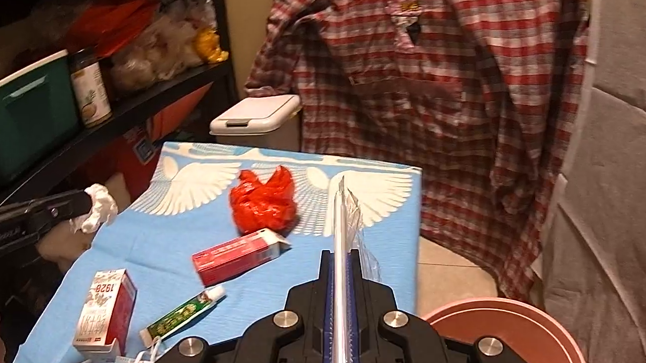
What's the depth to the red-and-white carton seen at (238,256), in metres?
Approx. 0.335 metres

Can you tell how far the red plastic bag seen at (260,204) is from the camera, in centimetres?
Approx. 38.6 centimetres

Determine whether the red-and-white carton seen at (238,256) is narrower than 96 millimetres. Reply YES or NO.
YES

